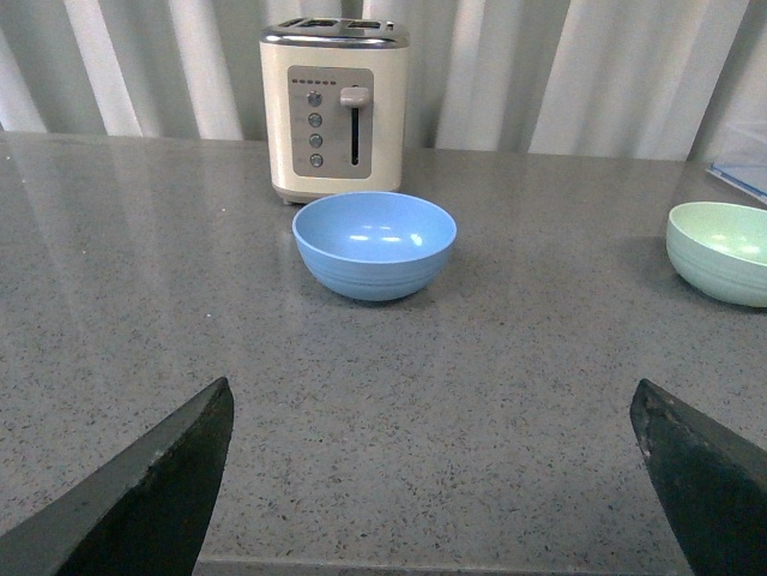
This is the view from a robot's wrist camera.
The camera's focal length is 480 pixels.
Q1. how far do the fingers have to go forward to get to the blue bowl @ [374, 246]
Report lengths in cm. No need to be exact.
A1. 33 cm.

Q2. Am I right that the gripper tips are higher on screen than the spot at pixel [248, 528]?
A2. Yes.

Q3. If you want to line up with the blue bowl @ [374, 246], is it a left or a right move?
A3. Left.

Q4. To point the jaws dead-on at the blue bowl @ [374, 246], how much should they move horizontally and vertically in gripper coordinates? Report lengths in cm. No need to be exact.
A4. Left 2 cm, then down 12 cm.

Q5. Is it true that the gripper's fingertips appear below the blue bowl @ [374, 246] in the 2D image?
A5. Yes.

